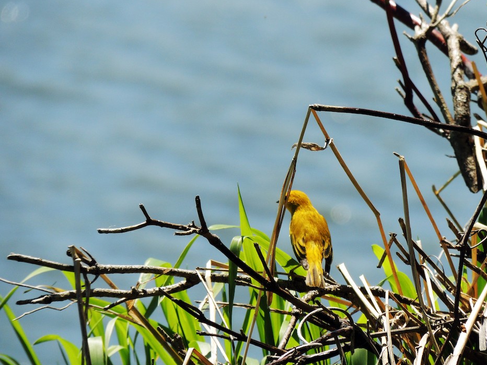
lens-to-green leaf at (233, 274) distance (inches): 40
